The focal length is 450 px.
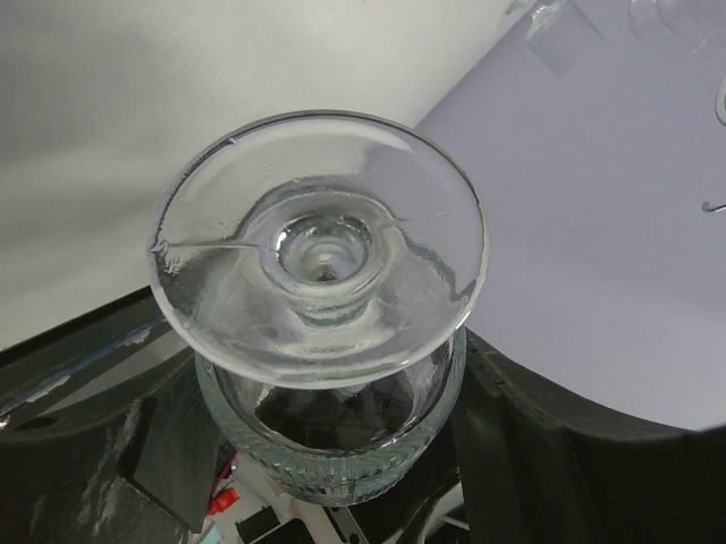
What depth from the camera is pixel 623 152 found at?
819 mm

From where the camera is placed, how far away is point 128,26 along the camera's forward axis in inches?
4.53

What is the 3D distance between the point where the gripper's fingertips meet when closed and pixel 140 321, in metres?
0.288

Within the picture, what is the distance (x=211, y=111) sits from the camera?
0.608ft

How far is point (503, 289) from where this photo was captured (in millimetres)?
924

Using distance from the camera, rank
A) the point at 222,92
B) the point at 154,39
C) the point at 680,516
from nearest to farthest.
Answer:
1. the point at 680,516
2. the point at 154,39
3. the point at 222,92

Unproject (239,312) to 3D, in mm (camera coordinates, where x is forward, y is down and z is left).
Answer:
(92, 7, 26)

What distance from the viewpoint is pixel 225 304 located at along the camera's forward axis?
91mm

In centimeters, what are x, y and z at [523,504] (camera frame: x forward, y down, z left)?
(7.0, 3.6, -2.5)

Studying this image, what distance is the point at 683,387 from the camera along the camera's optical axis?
2.929 feet

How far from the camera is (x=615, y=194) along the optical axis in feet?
2.751

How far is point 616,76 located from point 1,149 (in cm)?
92.6

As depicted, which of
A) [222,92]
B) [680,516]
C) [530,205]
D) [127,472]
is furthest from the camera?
[530,205]

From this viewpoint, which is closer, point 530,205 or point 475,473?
point 475,473

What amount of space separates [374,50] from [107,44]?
0.205 m

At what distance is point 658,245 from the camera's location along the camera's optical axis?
0.843 meters

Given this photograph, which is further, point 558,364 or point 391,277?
point 558,364

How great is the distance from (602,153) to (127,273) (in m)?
0.845

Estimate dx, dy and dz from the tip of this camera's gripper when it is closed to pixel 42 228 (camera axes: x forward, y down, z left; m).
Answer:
(0.008, -0.036, 0.110)

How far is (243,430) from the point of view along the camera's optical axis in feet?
0.353

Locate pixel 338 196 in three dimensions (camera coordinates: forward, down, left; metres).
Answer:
(0.105, -0.019, 0.006)

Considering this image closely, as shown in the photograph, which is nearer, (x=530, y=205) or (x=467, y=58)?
(x=467, y=58)

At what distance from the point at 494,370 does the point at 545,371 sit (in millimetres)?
929

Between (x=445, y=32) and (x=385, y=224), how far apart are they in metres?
0.369

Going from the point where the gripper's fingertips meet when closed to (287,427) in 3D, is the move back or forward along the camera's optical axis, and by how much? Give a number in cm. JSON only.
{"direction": "back", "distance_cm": 3.9}

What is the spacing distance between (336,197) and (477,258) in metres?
0.036

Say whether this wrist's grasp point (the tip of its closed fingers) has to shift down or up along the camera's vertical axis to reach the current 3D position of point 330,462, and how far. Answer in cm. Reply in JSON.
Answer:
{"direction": "down", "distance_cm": 2.7}
